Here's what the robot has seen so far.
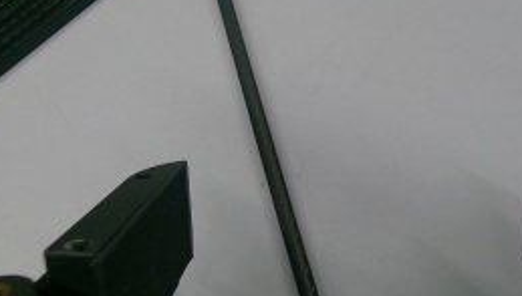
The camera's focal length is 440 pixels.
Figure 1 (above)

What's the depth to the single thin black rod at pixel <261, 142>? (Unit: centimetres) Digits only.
14.2
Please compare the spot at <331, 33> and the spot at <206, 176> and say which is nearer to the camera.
spot at <206, 176>
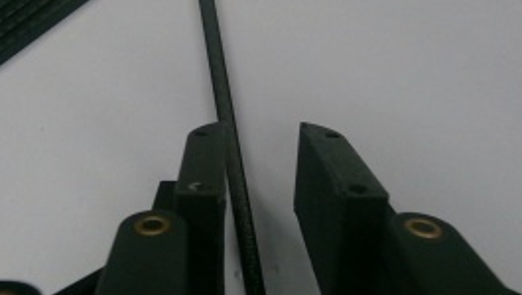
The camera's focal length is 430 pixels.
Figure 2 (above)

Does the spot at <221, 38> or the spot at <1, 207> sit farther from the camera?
spot at <221, 38>
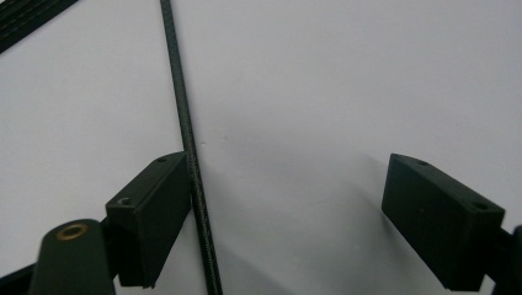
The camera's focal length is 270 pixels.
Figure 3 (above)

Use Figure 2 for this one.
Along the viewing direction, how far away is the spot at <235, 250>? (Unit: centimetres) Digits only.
12.0
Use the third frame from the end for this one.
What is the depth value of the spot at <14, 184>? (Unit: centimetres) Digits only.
15.0
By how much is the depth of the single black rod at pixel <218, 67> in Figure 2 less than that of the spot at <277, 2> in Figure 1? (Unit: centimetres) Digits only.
3.1
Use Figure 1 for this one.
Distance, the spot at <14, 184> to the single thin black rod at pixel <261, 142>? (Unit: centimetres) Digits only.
8.0
